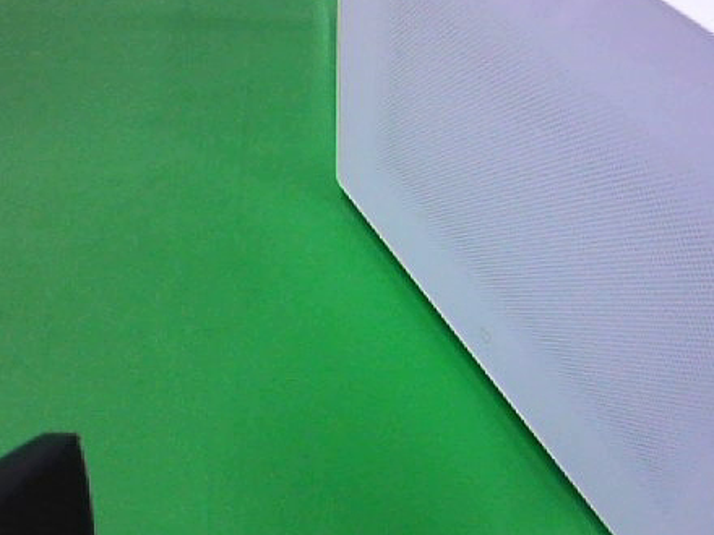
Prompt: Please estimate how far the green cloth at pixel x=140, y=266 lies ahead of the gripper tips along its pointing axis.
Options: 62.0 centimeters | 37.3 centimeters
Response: 37.3 centimeters

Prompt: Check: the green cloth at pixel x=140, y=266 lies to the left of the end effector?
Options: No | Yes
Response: Yes

